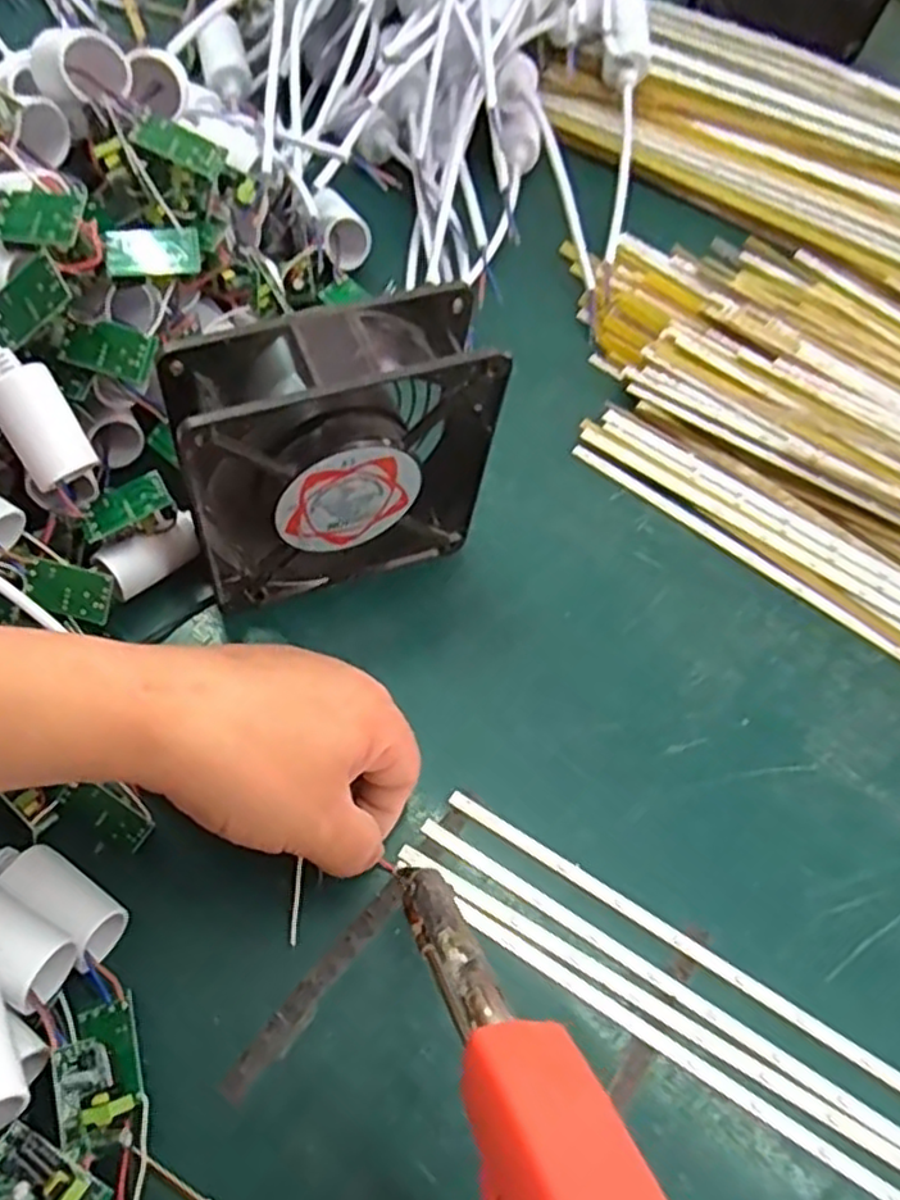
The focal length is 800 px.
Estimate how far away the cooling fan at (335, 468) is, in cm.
32.5
